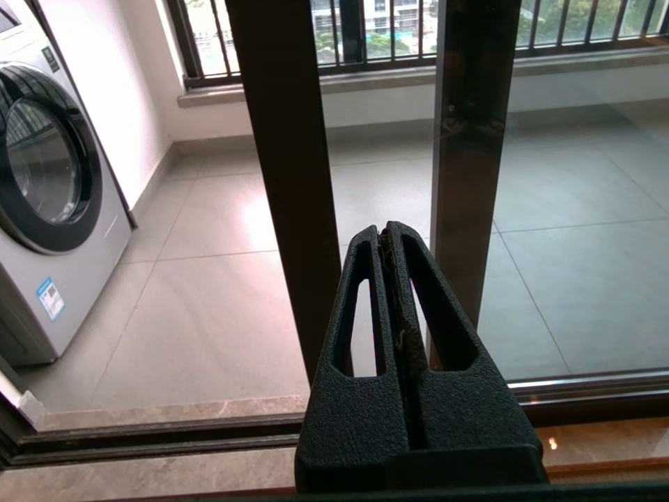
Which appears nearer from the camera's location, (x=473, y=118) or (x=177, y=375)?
(x=473, y=118)

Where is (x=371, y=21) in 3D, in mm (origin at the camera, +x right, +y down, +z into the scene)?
(156, -965, 1895)

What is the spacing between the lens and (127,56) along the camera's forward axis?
167.9 cm

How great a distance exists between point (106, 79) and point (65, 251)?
0.668 meters

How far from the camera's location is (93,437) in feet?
3.338

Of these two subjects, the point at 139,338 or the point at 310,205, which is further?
the point at 139,338

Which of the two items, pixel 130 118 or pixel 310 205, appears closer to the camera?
pixel 310 205

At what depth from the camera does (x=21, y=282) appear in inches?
42.15

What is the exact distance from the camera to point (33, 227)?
109.8 cm

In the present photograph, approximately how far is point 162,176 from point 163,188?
9.8 centimetres

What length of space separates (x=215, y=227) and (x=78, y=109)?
0.546 metres

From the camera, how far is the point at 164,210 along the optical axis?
1705mm

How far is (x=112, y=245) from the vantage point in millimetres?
1440

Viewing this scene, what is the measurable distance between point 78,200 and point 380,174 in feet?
3.396

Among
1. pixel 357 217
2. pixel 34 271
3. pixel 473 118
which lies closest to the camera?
pixel 473 118

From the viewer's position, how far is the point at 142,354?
124.3 cm

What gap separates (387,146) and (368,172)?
0.718ft

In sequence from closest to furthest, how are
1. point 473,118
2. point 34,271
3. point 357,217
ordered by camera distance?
point 473,118 < point 34,271 < point 357,217

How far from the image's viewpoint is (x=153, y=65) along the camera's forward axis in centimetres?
188.1

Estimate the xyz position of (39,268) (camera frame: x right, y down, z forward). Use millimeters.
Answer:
(-726, 42, 1118)

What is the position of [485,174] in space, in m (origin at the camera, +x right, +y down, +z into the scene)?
(0.184, -0.093, 0.546)

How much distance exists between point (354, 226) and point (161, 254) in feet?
2.157

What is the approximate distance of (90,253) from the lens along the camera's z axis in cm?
132.0
